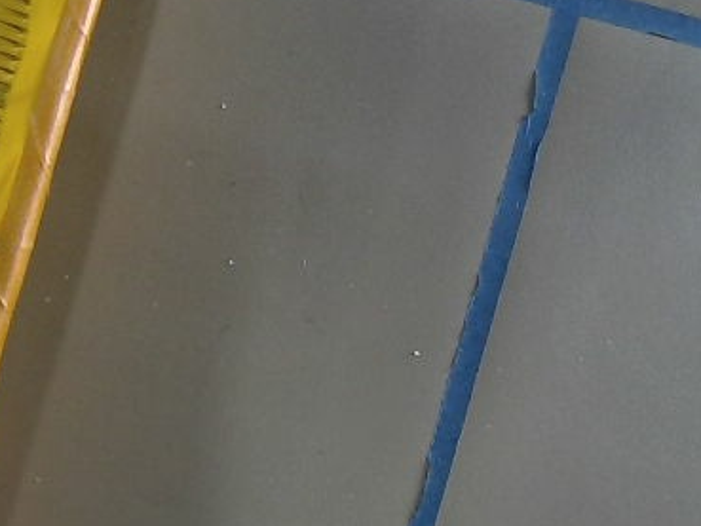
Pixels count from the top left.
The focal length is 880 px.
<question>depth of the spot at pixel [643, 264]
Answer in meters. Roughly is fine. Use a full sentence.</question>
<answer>Along the camera's viewing axis, the spot at pixel [643, 264] is 0.33 meters out.</answer>
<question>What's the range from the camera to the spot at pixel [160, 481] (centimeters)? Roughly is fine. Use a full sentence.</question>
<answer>The range from the camera to the spot at pixel [160, 481] is 33 centimeters.</answer>
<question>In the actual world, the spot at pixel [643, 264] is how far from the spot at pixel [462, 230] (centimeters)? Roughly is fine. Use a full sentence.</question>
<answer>The straight-line distance between the spot at pixel [643, 264] and the spot at pixel [462, 230] is 7 centimeters.</answer>
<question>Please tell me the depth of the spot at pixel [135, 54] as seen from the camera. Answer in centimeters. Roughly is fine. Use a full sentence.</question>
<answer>Measured from the camera, the spot at pixel [135, 54] is 32 centimeters away.</answer>
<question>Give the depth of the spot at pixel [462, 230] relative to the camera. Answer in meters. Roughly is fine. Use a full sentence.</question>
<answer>Along the camera's viewing axis, the spot at pixel [462, 230] is 0.33 meters out.</answer>
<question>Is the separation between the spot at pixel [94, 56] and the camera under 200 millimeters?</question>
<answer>no</answer>
